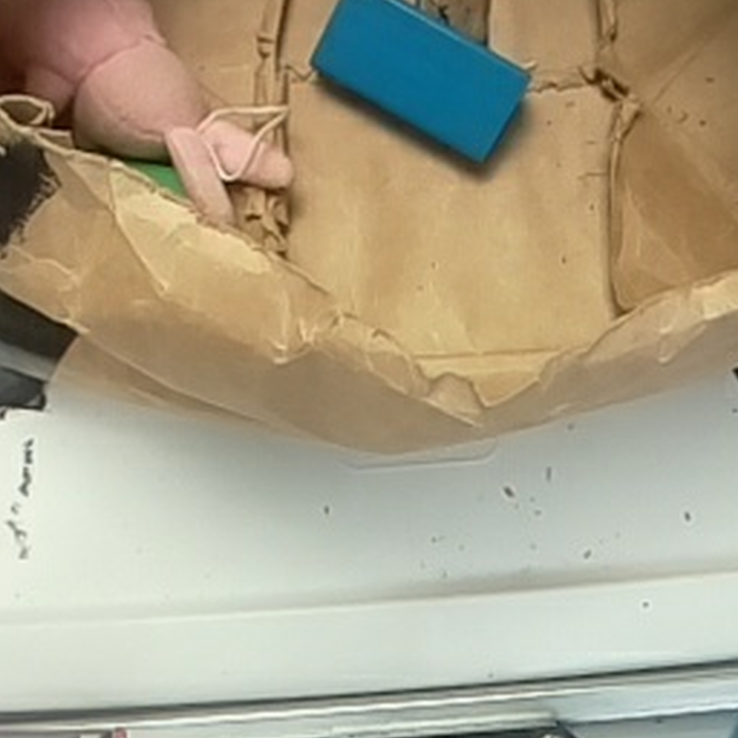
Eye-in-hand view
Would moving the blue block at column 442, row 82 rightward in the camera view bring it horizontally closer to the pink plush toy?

No

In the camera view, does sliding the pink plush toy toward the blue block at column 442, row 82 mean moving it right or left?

Right

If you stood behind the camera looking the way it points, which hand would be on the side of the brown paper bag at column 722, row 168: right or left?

Right

